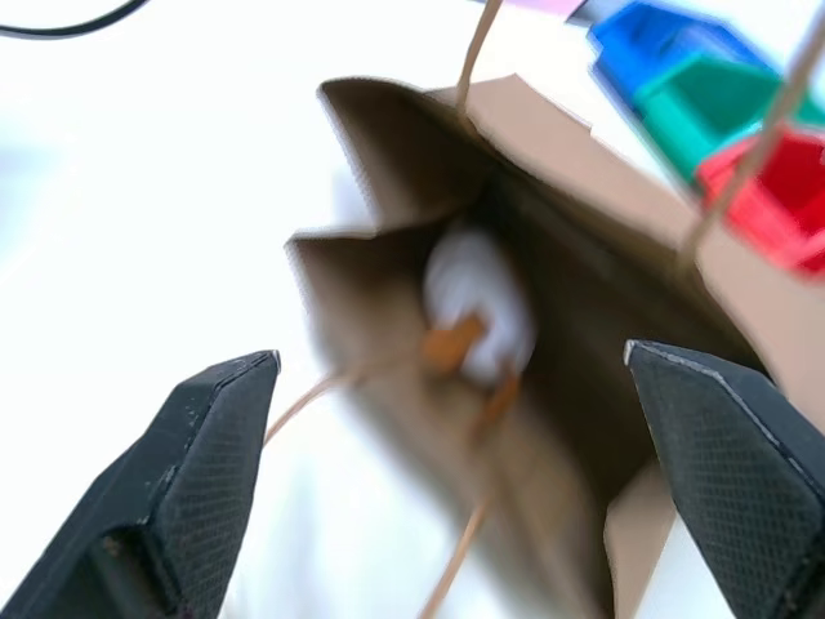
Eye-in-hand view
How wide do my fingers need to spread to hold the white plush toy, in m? Approximately 0.050 m.
